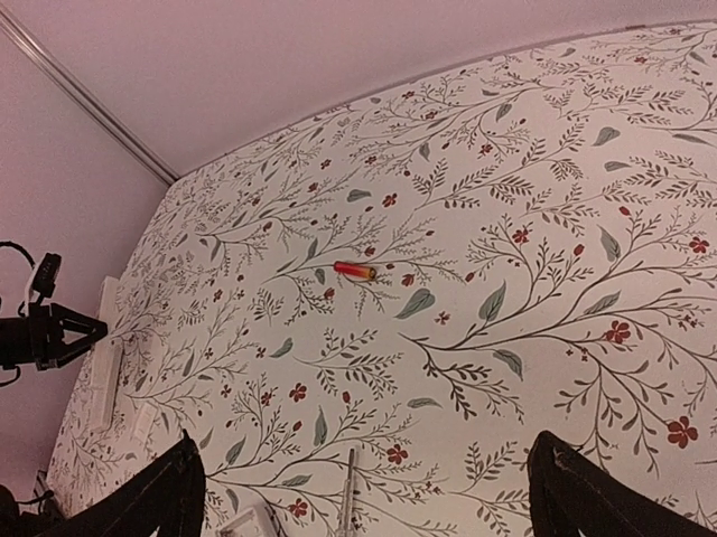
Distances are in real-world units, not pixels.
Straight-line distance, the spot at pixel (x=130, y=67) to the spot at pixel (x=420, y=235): 26 in.
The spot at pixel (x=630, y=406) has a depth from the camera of 7 in.
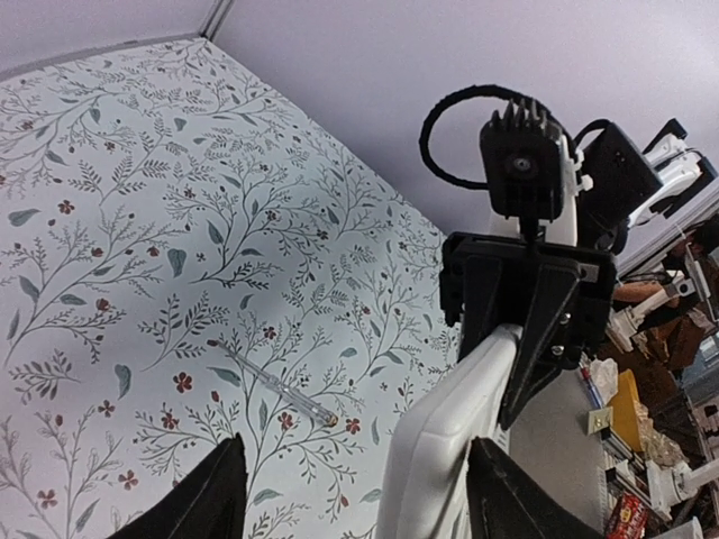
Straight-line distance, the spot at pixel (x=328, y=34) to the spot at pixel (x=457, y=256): 25 in.
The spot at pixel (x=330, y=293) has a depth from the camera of 18 in.
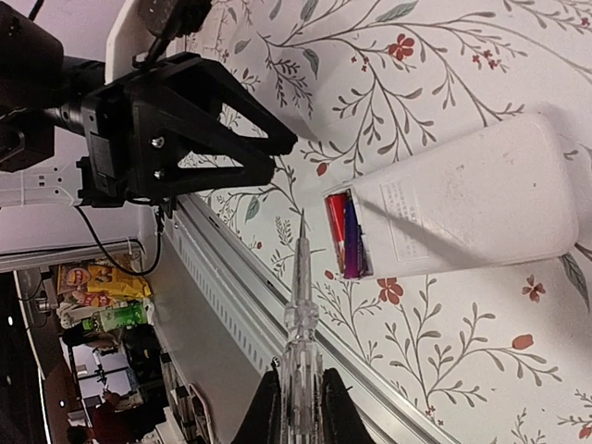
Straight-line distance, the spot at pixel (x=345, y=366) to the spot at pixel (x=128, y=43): 10 in.
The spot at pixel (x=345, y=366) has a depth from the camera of 8 in.
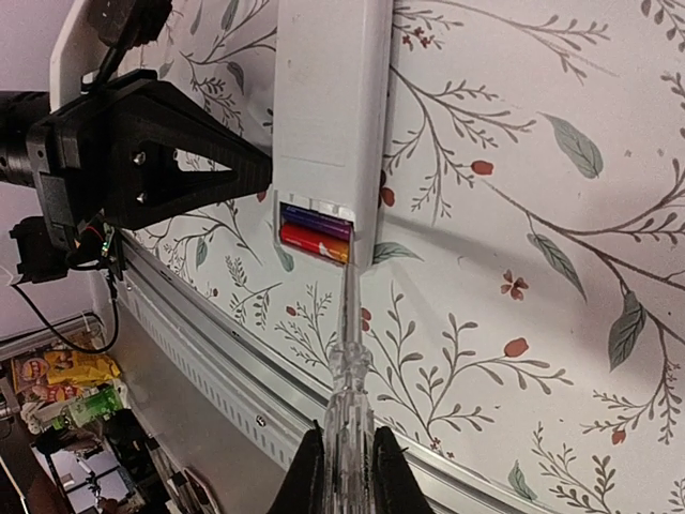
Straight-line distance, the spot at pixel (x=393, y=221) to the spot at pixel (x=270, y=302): 4 in.
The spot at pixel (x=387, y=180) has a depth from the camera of 6 in.
